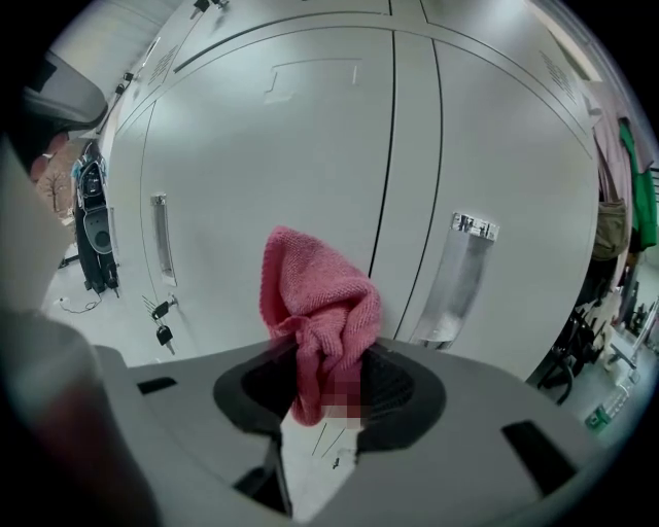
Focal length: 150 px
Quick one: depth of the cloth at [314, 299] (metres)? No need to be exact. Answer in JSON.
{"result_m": 0.10}
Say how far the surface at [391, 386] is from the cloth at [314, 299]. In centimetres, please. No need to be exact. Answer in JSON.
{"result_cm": 6}
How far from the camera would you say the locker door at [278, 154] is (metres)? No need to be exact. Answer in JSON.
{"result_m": 0.08}
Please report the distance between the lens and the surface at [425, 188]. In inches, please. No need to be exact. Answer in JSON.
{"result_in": 3}
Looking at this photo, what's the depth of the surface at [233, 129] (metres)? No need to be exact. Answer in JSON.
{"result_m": 0.08}
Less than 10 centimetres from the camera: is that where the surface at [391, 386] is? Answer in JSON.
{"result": true}
